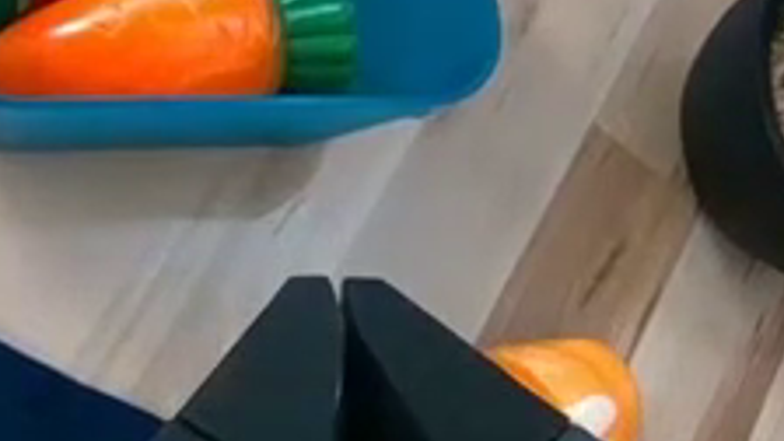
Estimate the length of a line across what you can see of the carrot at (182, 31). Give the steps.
True size ~ 8.3 cm
Edge pixels: (1, 31), (351, 31)
Size in pixels = 351 - 1 = 350 px
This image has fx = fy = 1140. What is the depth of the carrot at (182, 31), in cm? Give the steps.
Distance from the camera = focal length * true size / size in pixels = 1140 * 8.3 / 350 = 27.0 cm
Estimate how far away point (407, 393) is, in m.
0.08
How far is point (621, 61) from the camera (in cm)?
34.7
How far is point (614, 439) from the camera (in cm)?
28.1
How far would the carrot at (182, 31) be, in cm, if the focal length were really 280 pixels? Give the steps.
Distance from the camera = focal length * true size / size in pixels = 280 * 8.3 / 350 = 6.6 cm
